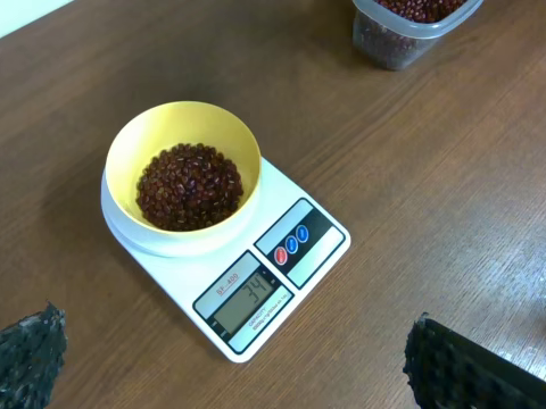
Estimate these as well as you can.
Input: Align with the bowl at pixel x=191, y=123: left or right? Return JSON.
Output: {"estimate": "left"}
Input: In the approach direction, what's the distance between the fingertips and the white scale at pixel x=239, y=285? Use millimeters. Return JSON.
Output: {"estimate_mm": 177}
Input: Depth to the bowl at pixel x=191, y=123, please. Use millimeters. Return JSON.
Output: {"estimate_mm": 323}
